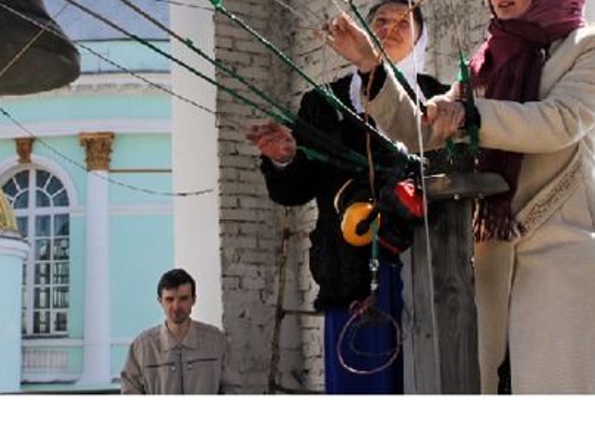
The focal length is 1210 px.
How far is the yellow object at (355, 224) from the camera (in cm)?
251.8
